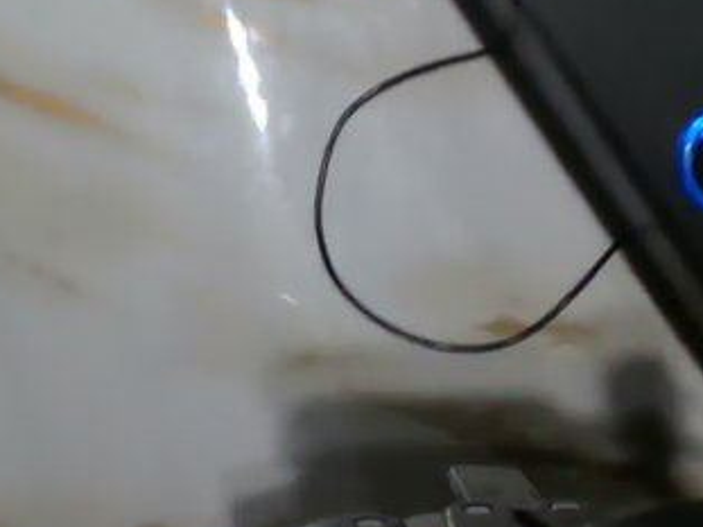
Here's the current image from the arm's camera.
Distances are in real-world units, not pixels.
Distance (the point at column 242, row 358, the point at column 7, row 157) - 4 inches
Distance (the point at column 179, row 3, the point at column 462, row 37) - 4 inches
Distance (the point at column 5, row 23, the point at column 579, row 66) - 8 inches
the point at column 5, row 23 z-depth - 14 inches
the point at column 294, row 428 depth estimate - 15 inches
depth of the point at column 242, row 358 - 15 inches
